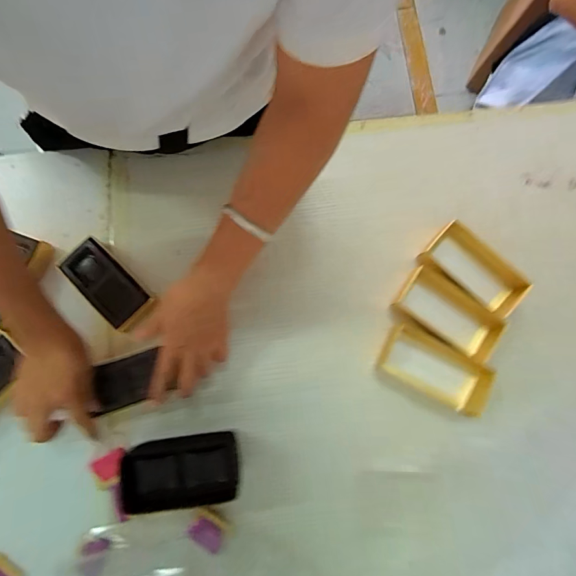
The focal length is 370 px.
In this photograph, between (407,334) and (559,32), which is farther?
(559,32)

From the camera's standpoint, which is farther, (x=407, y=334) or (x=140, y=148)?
(x=407, y=334)

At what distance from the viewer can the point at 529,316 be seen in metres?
0.497

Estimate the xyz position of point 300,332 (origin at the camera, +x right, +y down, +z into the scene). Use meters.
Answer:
(0.013, 0.054, 0.457)

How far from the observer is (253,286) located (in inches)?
17.97

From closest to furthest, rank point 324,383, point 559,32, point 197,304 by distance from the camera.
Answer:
point 197,304
point 324,383
point 559,32

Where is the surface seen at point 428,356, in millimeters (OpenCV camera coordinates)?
(162, 79, 448)

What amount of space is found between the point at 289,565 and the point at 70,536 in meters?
0.239

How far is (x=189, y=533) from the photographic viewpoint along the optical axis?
0.409m

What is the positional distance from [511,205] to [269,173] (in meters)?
0.375

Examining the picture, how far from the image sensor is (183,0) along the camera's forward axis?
199mm

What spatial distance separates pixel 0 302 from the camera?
33.4 cm

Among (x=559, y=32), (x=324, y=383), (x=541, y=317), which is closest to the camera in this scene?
(x=324, y=383)

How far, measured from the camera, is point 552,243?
0.512 m

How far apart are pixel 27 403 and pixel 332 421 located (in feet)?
1.075

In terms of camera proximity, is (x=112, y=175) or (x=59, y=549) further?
(x=112, y=175)

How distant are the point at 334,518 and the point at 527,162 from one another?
1.664 feet

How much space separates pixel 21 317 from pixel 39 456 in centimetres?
18.1

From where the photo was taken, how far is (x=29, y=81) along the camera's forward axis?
0.242m

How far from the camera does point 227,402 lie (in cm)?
43.9

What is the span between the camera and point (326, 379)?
0.448 metres

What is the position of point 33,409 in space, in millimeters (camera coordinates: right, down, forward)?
(-261, 123, 363)

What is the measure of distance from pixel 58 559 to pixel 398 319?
0.458 metres
